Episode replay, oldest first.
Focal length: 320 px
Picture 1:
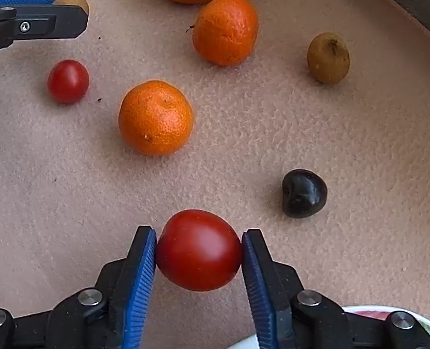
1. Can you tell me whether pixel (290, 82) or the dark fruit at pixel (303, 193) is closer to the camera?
The dark fruit at pixel (303, 193).
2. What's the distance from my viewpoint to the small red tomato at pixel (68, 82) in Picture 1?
161 millimeters.
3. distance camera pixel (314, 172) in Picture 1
167 millimeters.
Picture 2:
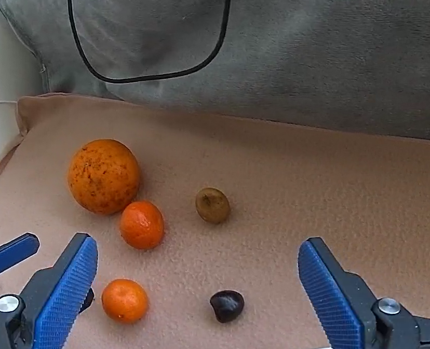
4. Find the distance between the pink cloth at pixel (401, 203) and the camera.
225 millimeters.
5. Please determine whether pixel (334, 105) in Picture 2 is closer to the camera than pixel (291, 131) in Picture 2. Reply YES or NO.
YES.
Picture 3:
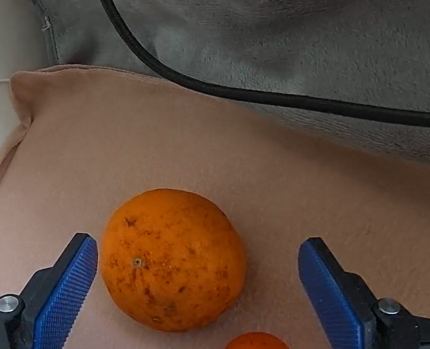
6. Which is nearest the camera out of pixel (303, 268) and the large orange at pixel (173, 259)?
Pixel (303, 268).
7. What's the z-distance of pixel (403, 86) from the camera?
98 millimeters.
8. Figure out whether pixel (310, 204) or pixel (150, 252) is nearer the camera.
Pixel (150, 252).
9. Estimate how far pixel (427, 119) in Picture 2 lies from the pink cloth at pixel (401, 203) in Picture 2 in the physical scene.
69 millimeters.
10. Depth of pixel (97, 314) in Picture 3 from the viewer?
189 millimeters.
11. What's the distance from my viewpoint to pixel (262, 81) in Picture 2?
229 millimeters.
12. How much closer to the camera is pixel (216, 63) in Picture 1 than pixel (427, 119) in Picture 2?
28 millimeters.
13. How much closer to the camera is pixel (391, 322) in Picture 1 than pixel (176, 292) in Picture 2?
177 millimeters.
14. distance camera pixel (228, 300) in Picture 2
216 millimeters.
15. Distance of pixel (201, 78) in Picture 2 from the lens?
266 millimeters.
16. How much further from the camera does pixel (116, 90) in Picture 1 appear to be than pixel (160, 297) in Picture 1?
31 millimeters.
